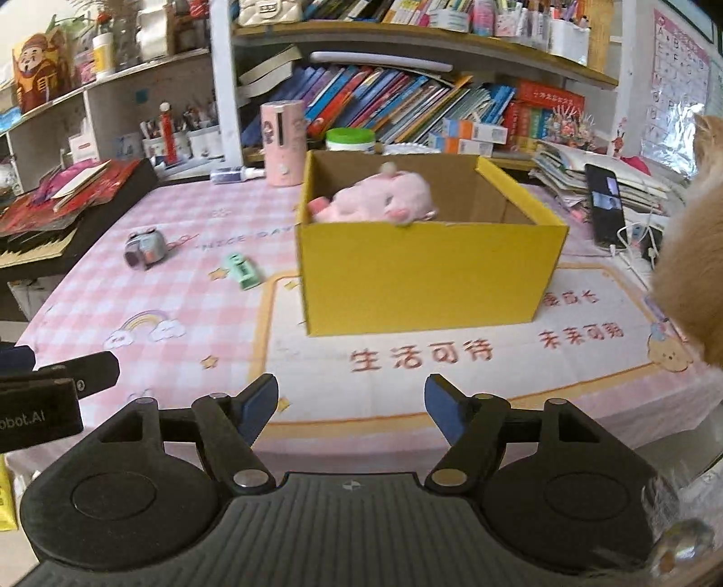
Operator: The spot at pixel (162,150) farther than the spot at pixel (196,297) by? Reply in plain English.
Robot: Close to 0.402 metres.
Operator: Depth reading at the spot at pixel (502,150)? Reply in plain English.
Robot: That's 0.718 metres.
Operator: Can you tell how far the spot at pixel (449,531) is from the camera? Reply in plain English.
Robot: 0.043 metres, roughly.
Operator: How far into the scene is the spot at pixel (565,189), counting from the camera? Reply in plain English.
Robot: About 0.529 metres.
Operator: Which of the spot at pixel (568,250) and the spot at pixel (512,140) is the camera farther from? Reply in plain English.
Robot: I'd go with the spot at pixel (512,140).
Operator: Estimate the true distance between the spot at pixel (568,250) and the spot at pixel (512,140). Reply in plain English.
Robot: roughly 0.430 metres
